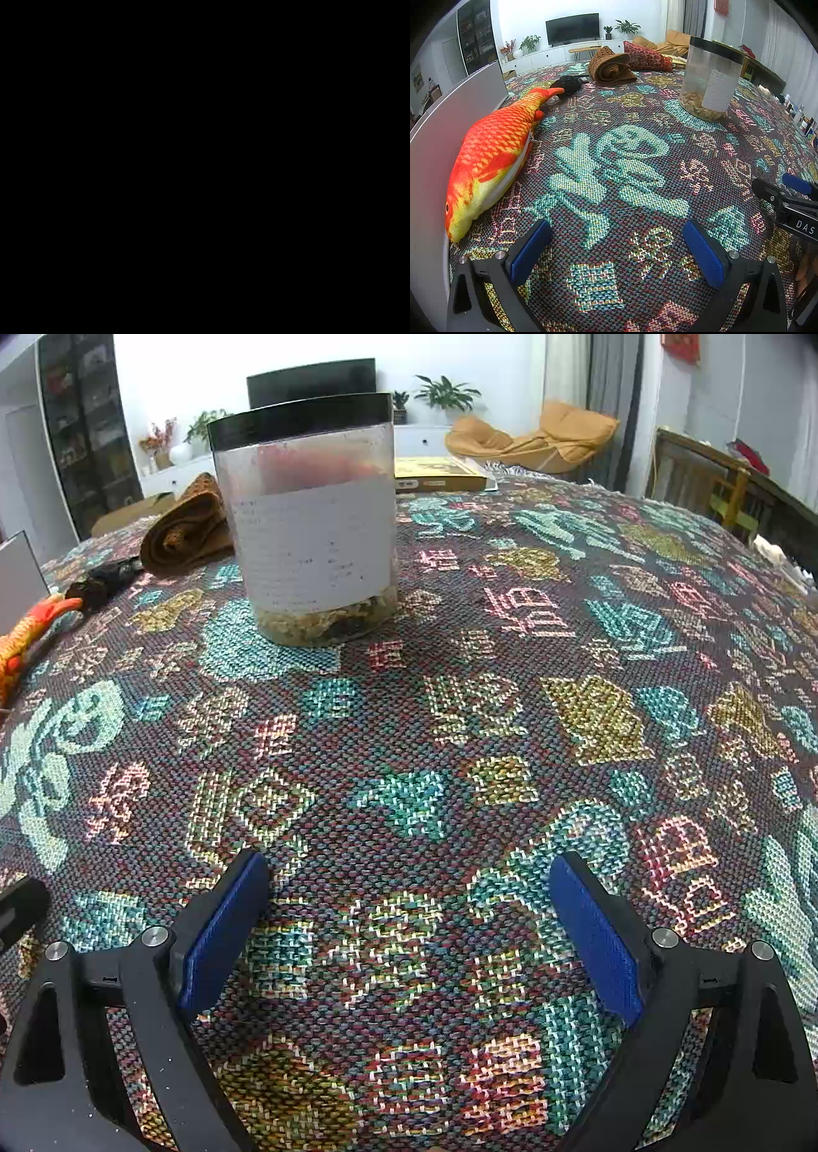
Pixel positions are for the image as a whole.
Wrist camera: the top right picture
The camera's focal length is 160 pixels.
Compare the depth of the orange plush fish at x=491, y=158 and the spot at pixel x=620, y=87. Which is farther?
A: the orange plush fish at x=491, y=158 B: the spot at pixel x=620, y=87
Answer:
B
Would the folded brown knit cloth at x=610, y=67 be farther from the viewpoint than the spot at pixel x=563, y=62?
A: Yes B: No
Answer:
B
What's the depth to the red patterned cushion at x=646, y=59?
A: 290 millimeters B: 1913 millimeters C: 544 millimeters D: 1020 millimeters
Answer:
A
closer one? the spot at pixel x=574, y=141 / the spot at pixel x=685, y=254
A: the spot at pixel x=685, y=254 B: the spot at pixel x=574, y=141
Answer:
A
What's farther from the viewpoint: the spot at pixel x=578, y=124 or the spot at pixel x=623, y=60?
A: the spot at pixel x=623, y=60 B: the spot at pixel x=578, y=124
Answer:
A
